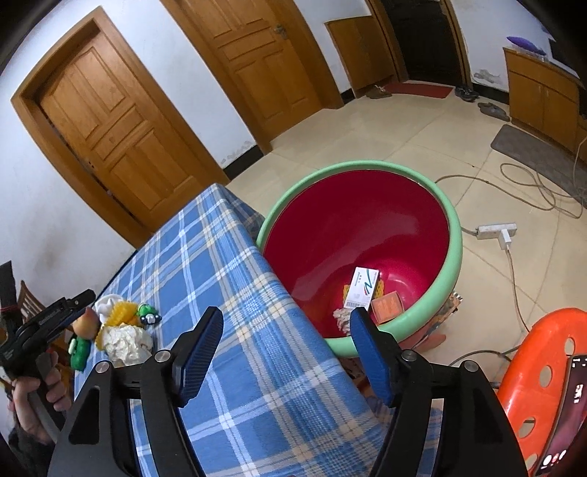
How far does the camera sit from the white box near 363,286 (m)? 0.410
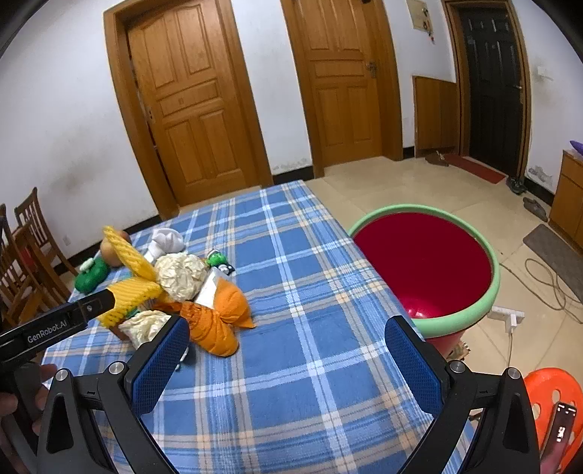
How far does the camera sit from the orange wrapper near 219,320 (m)? 0.192
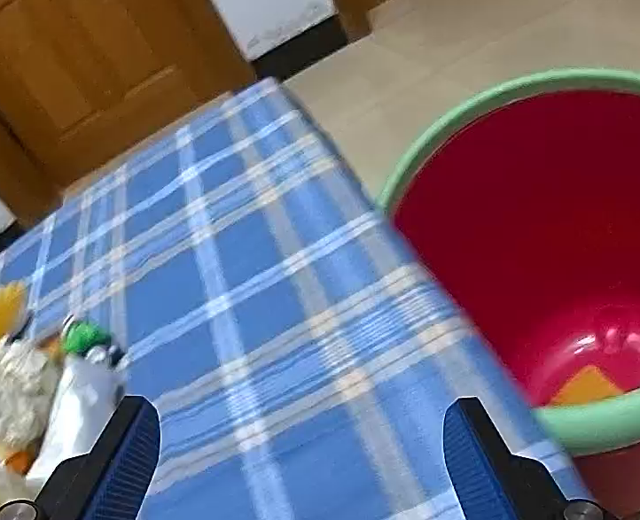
How far does the camera sit from the spot at pixel 28,30 (m)? 1.624
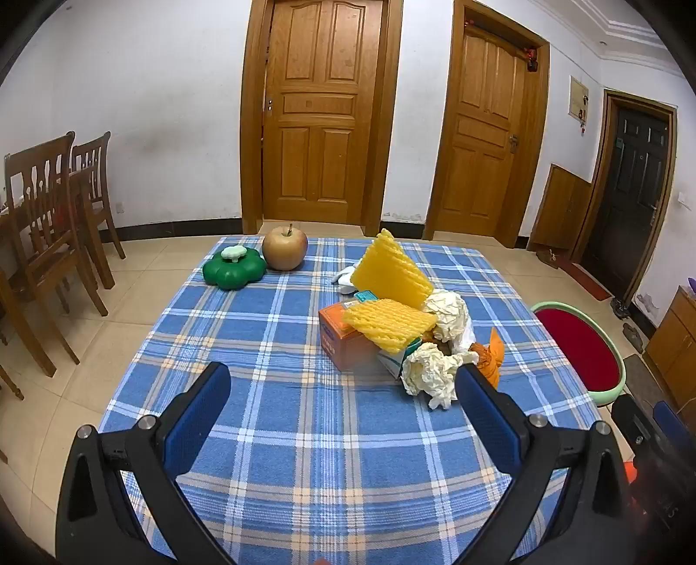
How far does the camera sit from the apple near 285,248 (m)? 0.371
